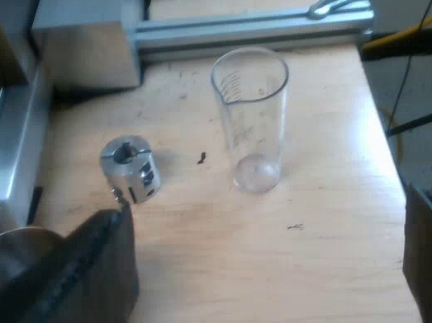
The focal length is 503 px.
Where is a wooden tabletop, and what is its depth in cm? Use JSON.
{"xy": [319, 257], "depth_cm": 38.2}
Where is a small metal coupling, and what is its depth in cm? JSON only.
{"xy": [131, 168], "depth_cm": 39.4}
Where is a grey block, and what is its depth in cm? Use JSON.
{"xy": [88, 6], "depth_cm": 46.1}
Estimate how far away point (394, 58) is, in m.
1.679
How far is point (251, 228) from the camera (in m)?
0.400
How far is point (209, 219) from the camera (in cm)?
40.7
